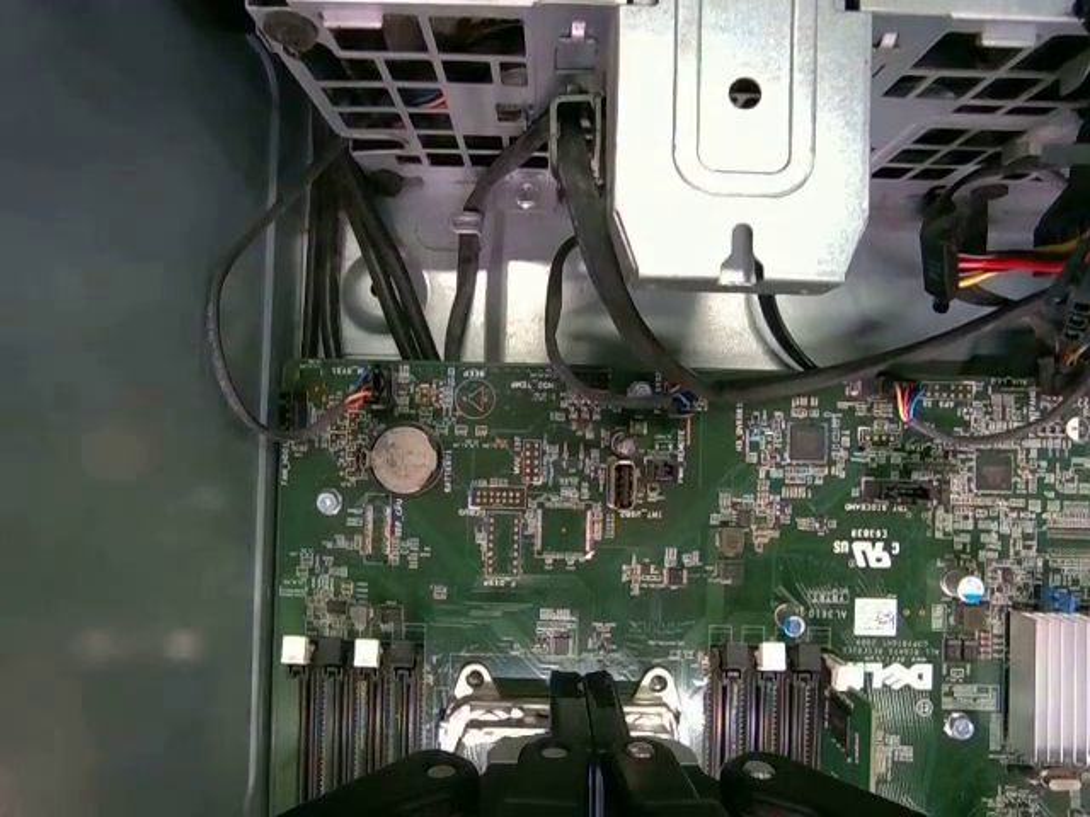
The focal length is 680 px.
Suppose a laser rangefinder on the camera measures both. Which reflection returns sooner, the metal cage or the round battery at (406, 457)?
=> The metal cage
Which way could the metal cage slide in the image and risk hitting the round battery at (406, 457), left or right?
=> Left
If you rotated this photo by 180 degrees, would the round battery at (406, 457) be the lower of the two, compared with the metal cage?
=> No
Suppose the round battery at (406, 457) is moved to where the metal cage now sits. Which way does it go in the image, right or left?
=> Right
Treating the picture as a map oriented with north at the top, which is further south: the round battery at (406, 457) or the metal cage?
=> The round battery
